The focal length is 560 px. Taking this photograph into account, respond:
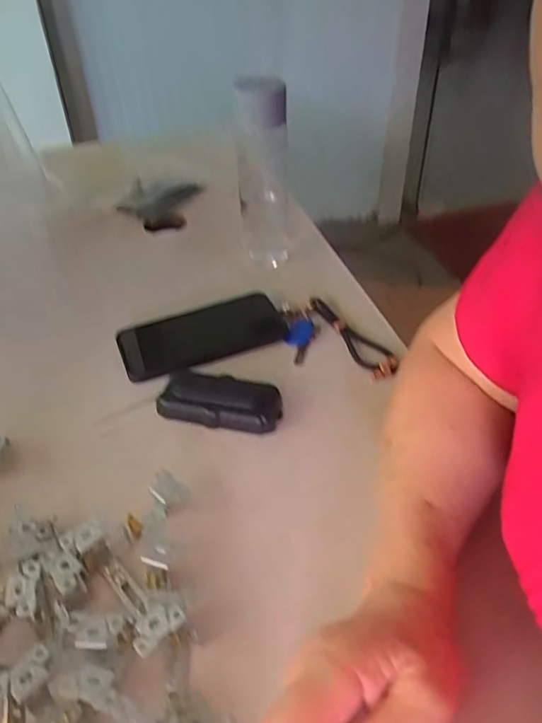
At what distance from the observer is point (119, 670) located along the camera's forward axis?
1.117 ft

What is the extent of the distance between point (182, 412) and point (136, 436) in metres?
0.05

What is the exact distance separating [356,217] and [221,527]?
6.302ft

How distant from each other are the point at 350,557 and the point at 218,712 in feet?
0.41

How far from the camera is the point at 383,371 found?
525 mm

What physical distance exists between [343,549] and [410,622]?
0.10 metres

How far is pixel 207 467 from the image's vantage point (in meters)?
0.47

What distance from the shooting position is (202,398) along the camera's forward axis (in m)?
0.49

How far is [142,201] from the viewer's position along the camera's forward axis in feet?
2.61

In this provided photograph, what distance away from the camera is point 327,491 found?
1.419ft

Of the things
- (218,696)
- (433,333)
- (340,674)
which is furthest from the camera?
(433,333)

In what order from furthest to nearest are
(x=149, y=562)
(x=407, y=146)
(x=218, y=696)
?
(x=407, y=146)
(x=149, y=562)
(x=218, y=696)

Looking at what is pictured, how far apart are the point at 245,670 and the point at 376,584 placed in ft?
0.32

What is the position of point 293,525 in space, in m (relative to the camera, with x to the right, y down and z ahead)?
(0.016, 0.122, 0.412)

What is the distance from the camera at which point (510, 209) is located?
2.54m

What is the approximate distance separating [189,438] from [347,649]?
0.847ft

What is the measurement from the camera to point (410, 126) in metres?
2.06

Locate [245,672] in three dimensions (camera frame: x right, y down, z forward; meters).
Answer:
(-0.015, 0.188, 0.337)

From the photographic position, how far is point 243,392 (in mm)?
493

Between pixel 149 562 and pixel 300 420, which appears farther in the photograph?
pixel 300 420

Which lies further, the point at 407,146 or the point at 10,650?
the point at 407,146

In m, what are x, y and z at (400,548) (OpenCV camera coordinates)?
(0.079, 0.114, 0.339)

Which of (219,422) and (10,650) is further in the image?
(219,422)
